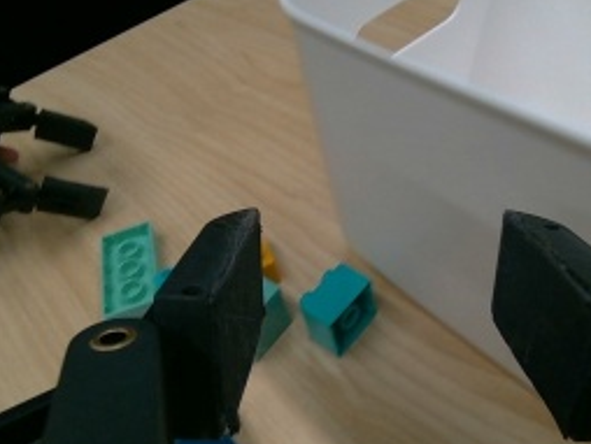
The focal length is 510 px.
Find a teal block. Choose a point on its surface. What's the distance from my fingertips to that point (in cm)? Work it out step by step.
Where the fingertips would meet: pixel (378, 261), depth: about 11.2 cm
Teal block: pixel (338, 308), depth: about 23.3 cm
Ahead = object depth - fingertip depth = 23.3 - 11.2 = 12.1 cm
Right of the fingertips: about -0.9 cm
Down from the fingertips: about 2.8 cm
Total distance = sqrt(ahead^2 + right^2 + down^2) = sqrt(12.1^2 + (-0.9)^2 + 2.8^2) = 12.5 cm
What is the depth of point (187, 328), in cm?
7.2
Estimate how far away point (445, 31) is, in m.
0.281
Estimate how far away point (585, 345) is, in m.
0.072
